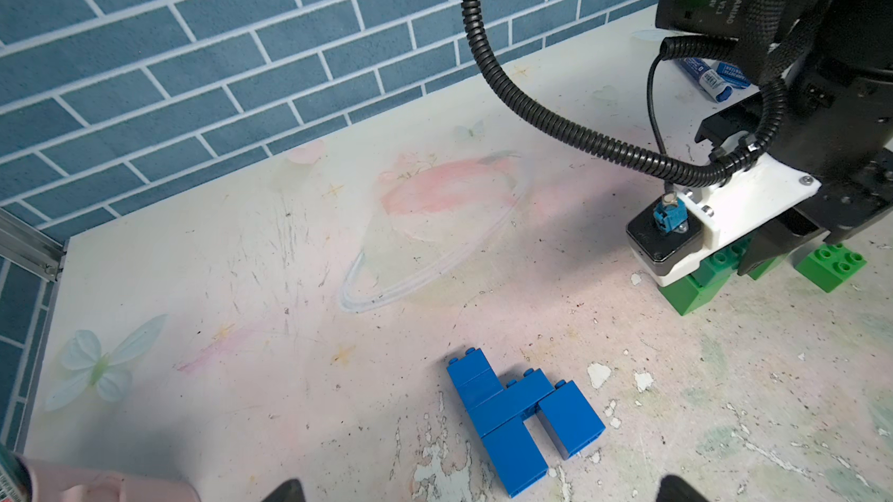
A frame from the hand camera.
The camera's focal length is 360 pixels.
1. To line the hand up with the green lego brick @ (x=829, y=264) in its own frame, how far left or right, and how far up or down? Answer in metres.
0.297 metres right, 0.039 metres down
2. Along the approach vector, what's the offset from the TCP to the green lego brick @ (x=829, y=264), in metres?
0.214 metres
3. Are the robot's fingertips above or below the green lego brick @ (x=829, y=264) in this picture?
below
